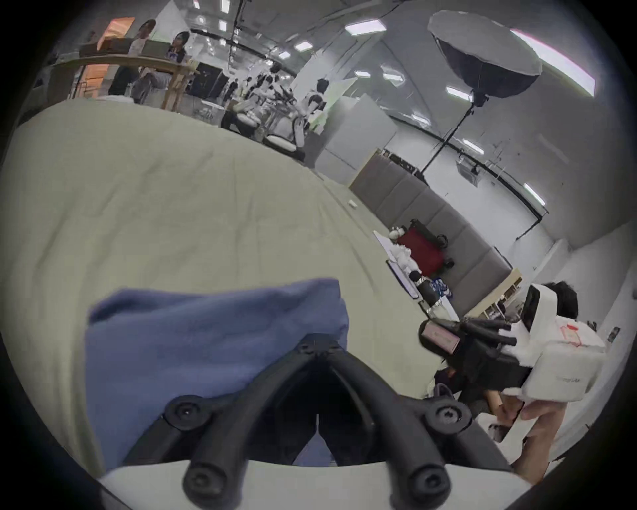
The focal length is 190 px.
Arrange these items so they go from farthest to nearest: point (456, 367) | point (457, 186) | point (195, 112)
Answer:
point (457, 186) > point (195, 112) > point (456, 367)

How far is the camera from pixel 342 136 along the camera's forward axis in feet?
9.115

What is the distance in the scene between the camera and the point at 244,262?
244mm

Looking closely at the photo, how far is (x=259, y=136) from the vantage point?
9.909 ft

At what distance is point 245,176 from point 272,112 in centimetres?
359.4

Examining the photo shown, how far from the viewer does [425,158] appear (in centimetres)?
582.1

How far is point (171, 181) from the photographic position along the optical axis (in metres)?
0.254

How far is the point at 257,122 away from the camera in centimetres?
283.6

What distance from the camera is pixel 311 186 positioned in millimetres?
748

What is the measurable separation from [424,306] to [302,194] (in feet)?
1.789

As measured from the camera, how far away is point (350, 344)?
0.821 feet

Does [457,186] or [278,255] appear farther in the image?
[457,186]

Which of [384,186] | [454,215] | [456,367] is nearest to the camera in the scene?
[456,367]

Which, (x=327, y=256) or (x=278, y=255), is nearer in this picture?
(x=278, y=255)

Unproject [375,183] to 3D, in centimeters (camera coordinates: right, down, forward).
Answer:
(36.9, -47.4, 115.9)

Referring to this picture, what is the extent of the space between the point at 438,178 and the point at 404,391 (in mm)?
7748

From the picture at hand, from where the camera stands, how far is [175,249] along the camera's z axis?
0.602 ft

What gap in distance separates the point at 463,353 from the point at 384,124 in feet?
12.246

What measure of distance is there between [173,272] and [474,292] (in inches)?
40.75

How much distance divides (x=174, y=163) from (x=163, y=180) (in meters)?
0.089

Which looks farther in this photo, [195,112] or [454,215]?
[195,112]

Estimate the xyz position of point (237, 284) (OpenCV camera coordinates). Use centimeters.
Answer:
(-9.8, 3.5, 21.2)

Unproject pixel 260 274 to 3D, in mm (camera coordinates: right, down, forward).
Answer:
(-80, 26, 247)
